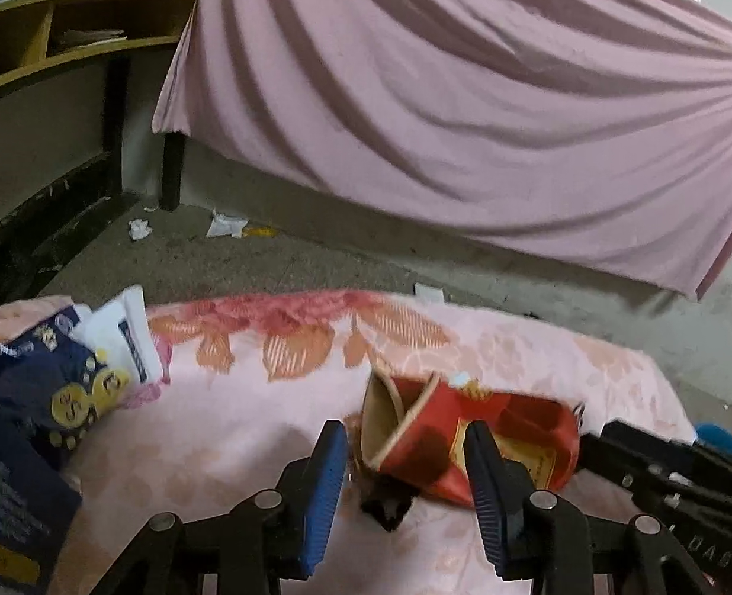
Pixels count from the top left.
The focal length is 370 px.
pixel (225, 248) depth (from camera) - 0.987 meters
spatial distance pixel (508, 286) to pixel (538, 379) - 1.001 meters
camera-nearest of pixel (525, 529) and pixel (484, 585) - Pixel (525, 529)
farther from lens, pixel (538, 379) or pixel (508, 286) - Pixel (508, 286)
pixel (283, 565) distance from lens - 0.059 meters
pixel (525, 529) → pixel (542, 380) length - 0.156 meters
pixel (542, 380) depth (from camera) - 0.200 meters
